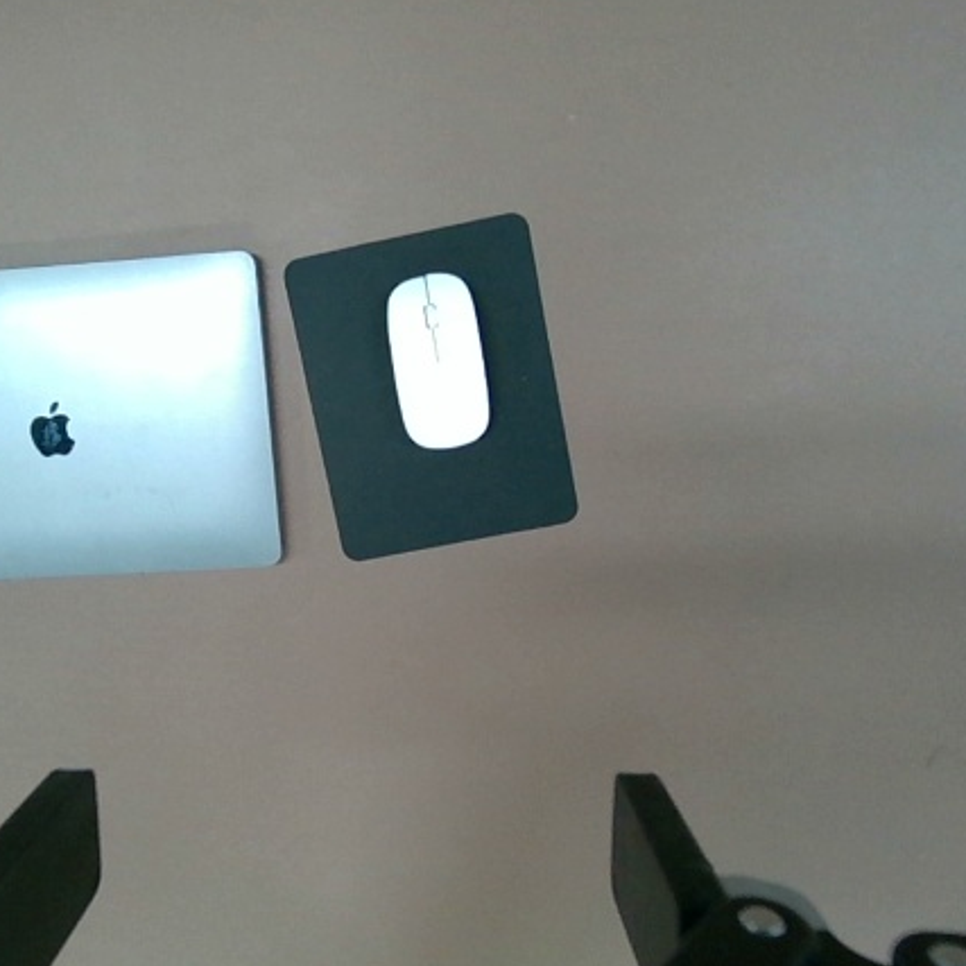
**how long the mouse is? Answer in centimeters. Format: JSON**
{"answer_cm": 11.3}

**width check, the mouse vs 3.1 cm: is it wider
Format: JSON**
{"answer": true}

**Give me the depth of the mouse. Answer in centimeters. Format: JSON**
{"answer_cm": 56.4}

